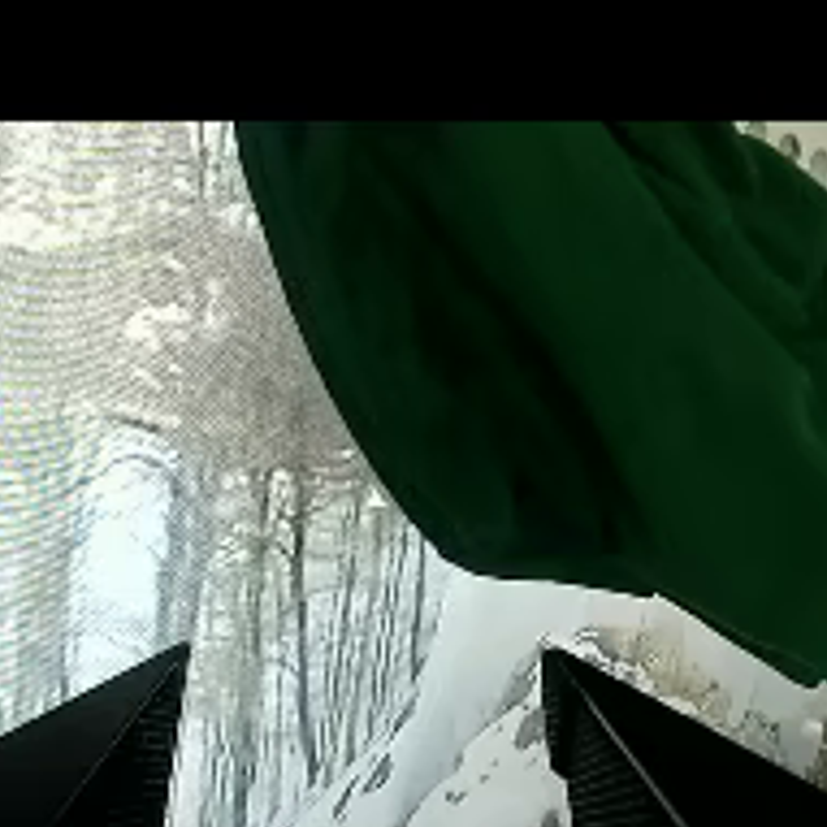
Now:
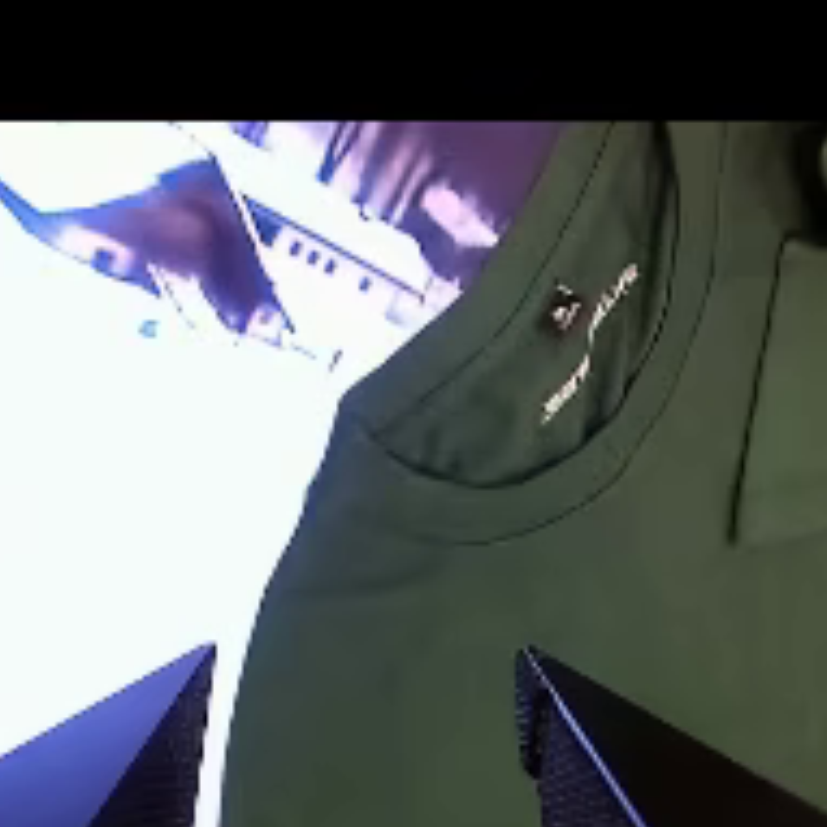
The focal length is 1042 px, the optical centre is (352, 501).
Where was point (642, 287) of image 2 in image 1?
out of view
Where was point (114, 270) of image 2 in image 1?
out of view
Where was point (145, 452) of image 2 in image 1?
out of view
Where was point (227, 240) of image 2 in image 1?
out of view
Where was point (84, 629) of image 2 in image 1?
out of view
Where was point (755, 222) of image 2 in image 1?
out of view
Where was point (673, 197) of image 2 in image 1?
out of view
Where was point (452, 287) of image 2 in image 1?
out of view
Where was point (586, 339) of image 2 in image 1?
out of view
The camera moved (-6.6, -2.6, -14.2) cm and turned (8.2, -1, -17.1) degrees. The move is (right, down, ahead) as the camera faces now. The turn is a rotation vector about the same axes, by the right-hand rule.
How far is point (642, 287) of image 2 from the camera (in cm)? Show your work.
Same point in image 1: out of view, so can't triangulate
Depth by eye ≈ 35.0 cm
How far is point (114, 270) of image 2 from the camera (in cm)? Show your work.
Same point in image 1: out of view, so can't triangulate
Depth by eye ≈ 27.7 cm
